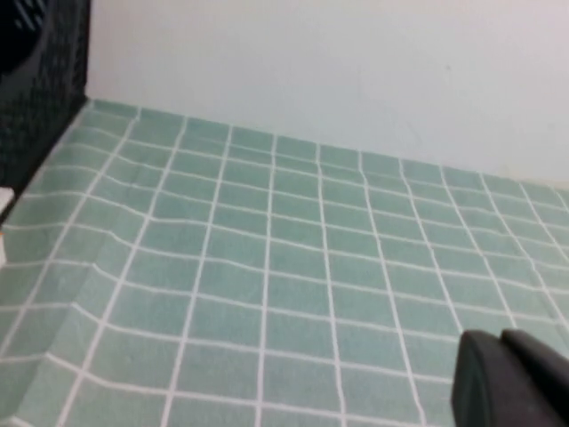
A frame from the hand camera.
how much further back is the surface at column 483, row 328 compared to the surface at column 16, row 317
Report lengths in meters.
approx. 0.097 m

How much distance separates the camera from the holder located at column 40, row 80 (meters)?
approx. 0.402 m

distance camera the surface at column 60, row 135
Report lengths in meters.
approx. 0.484 m

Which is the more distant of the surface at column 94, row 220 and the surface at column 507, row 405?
the surface at column 94, row 220

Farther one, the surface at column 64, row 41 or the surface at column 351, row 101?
the surface at column 351, row 101

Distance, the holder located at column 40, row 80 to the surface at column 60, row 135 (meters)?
approx. 0.088 m

